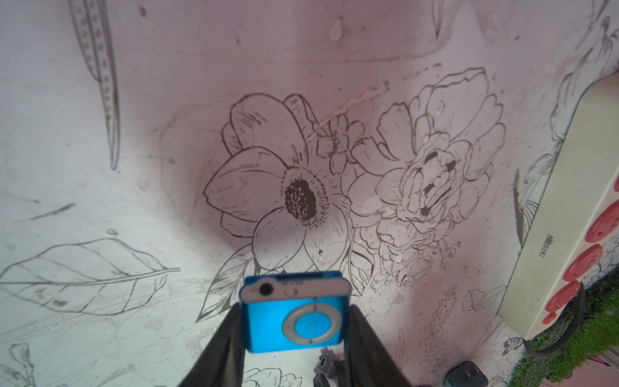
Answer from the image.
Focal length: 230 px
Prompt: Please report the distance between the lens and point (523,123). I need it in mm.
Response: 144

Prompt: So how far away from us is point (126,143) in this picture, in mm?
Response: 72

Prompt: As seen in the photo, which lies farther from the camera: point (522,173) or point (370,179)?
Response: point (522,173)

Prompt: How far away from the viewer does point (142,112) sit, in mm?
Response: 70

Prompt: What is the true 3D distance from point (523,123) to point (60,103), in mm?
Response: 219

Prompt: Of point (60,103) and point (455,207), which sits deeper in the scene?
Response: point (455,207)

Prompt: How far does point (142,112) sit from point (126,143), in mm?
Response: 12

